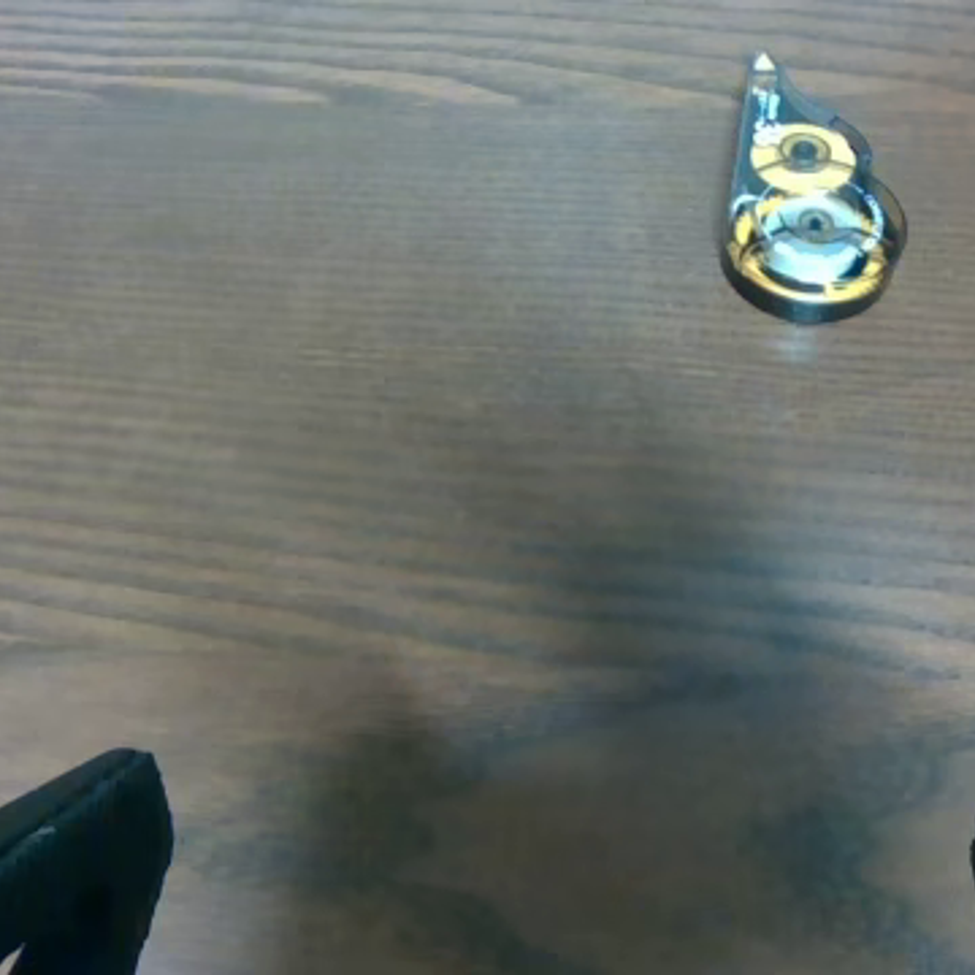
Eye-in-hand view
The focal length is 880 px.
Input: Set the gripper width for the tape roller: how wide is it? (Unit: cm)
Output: Close to 4.5cm.
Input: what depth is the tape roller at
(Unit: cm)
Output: Depth: 22.8cm.
